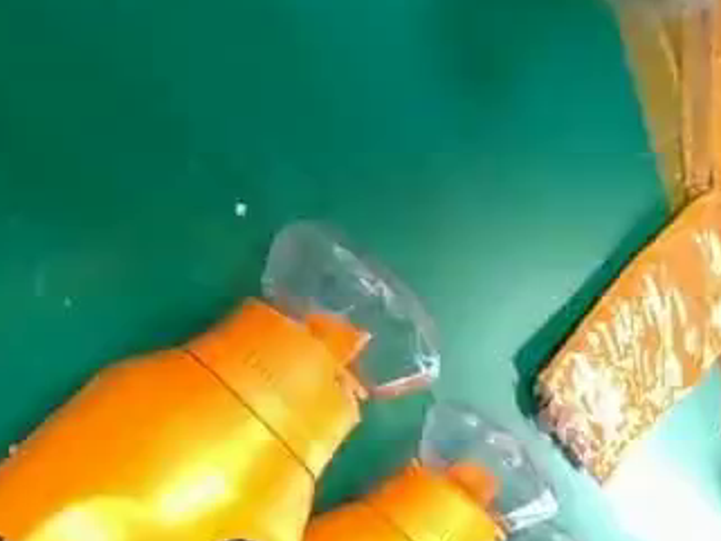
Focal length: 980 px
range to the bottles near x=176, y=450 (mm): 244
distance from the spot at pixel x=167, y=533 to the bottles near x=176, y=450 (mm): 21
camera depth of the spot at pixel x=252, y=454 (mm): 253
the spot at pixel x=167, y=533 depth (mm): 240
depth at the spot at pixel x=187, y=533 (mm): 242
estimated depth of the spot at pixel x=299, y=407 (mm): 264
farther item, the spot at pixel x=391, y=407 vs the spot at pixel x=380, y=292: spot at pixel x=391, y=407
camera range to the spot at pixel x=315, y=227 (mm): 281
